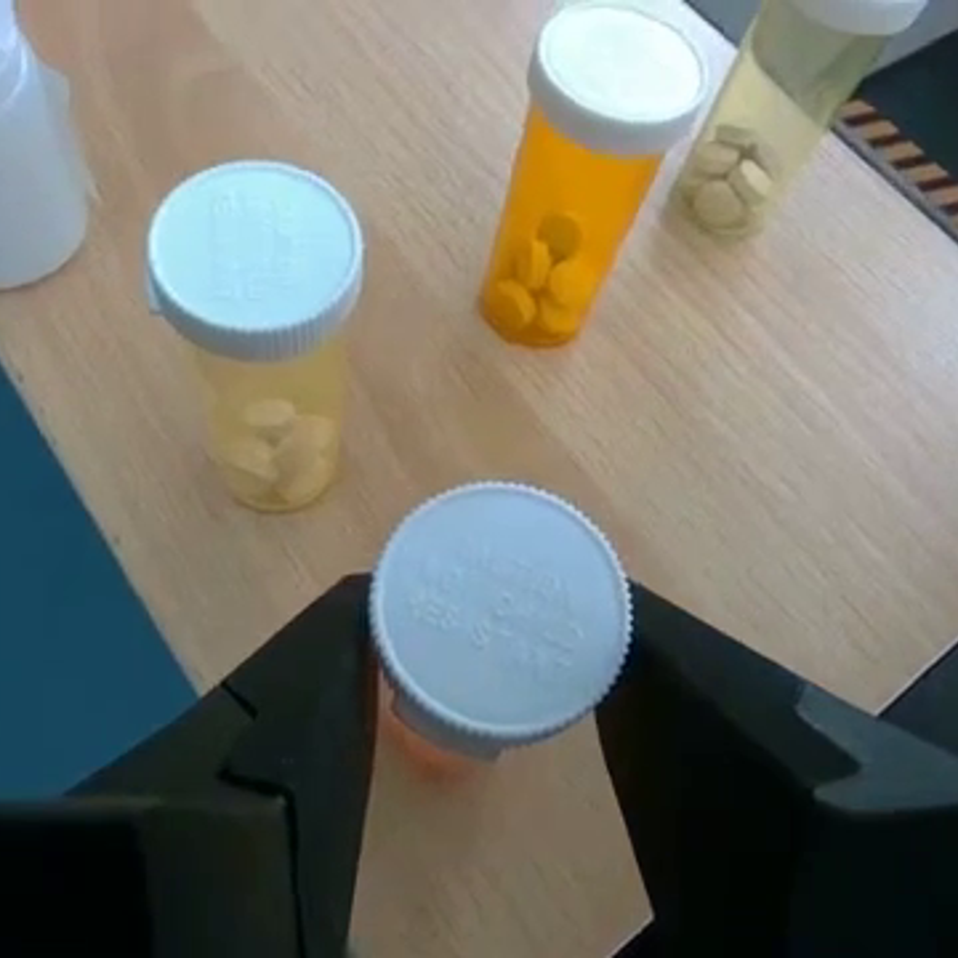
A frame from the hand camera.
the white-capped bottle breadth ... 26 millimeters
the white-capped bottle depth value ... 83 millimeters
